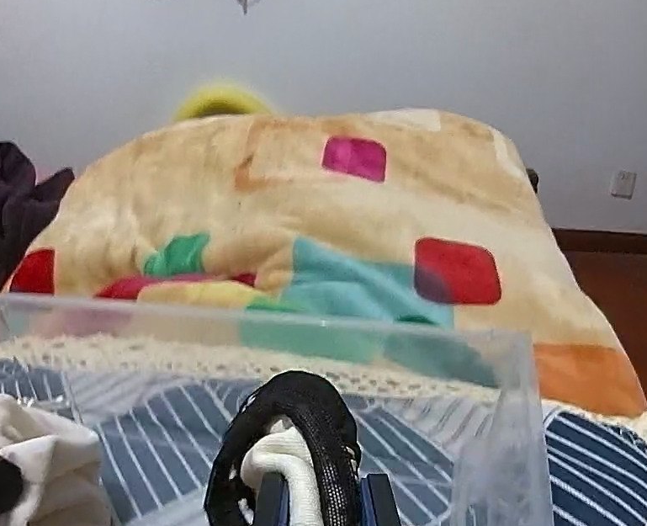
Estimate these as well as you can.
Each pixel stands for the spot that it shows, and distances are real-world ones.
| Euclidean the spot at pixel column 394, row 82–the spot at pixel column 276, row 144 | 82 centimetres |
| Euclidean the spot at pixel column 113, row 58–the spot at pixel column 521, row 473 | 155 centimetres |
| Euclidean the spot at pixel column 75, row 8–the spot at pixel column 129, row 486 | 151 centimetres |
